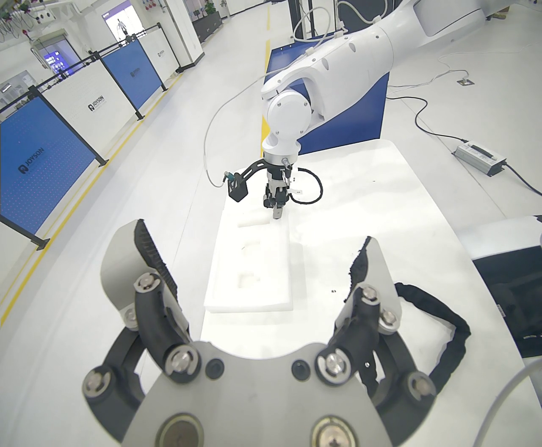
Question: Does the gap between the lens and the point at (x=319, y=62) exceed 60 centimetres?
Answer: no

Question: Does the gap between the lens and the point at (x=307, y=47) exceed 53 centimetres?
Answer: yes

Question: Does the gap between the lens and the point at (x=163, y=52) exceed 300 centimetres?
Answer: yes

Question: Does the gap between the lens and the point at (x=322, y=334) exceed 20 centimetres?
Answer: yes

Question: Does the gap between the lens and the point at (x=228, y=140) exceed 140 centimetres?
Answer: yes

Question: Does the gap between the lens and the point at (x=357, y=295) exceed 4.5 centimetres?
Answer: yes

